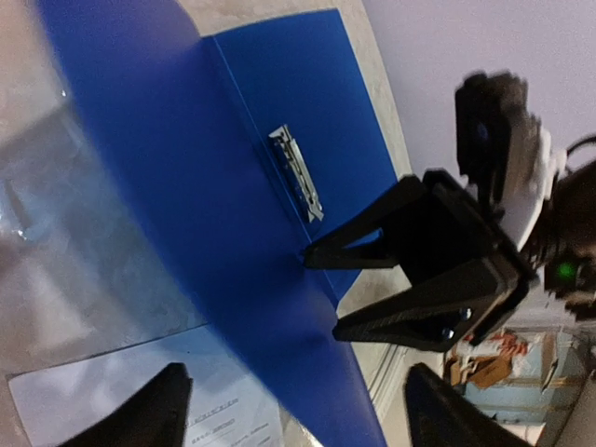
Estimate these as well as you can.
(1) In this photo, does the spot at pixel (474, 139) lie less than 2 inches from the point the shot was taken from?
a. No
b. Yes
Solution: a
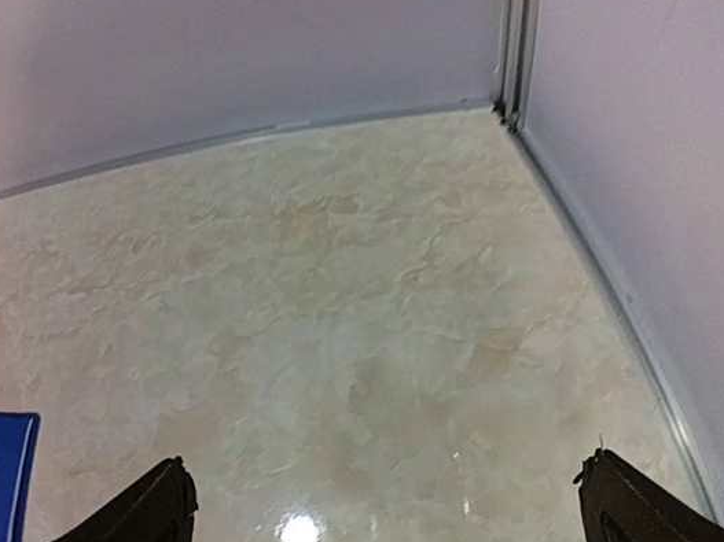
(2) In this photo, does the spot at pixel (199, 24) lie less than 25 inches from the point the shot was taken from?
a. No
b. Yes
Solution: b
